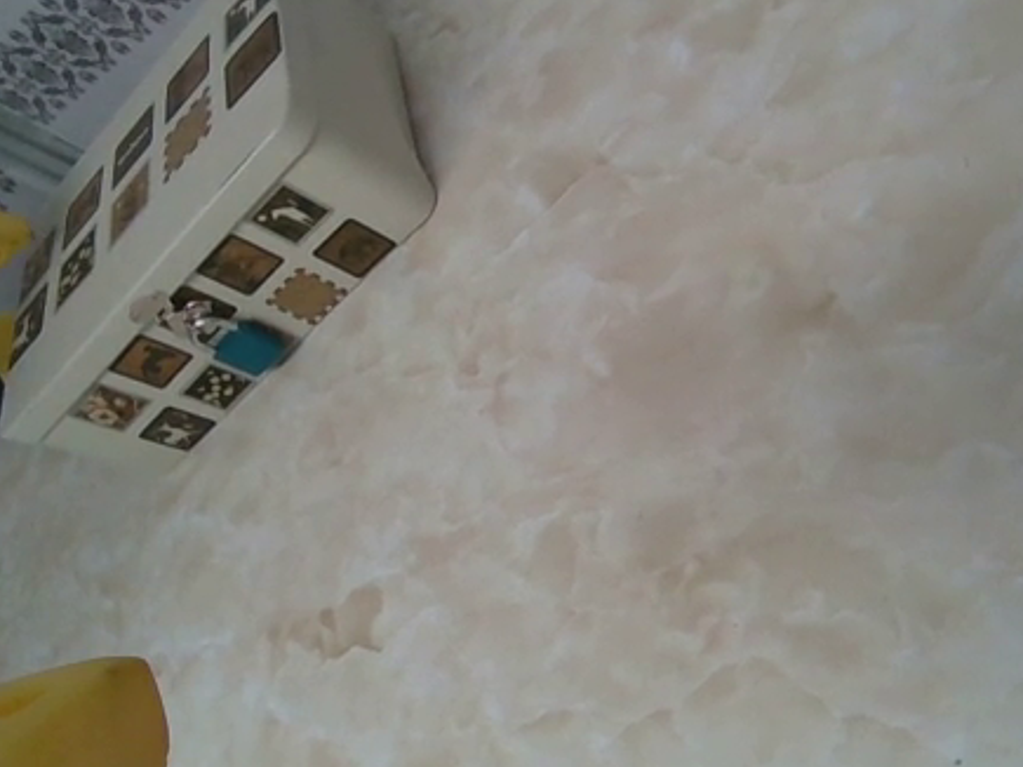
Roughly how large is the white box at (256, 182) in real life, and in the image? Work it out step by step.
True size: about 27.1 cm
Opposite edges: (47, 442), (379, 30)
Apparent size = sqrt((379 - 47)^2 + (442 - 30)^2) = 529 px
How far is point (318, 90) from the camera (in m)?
0.402
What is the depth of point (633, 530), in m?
0.291
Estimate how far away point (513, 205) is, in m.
0.396
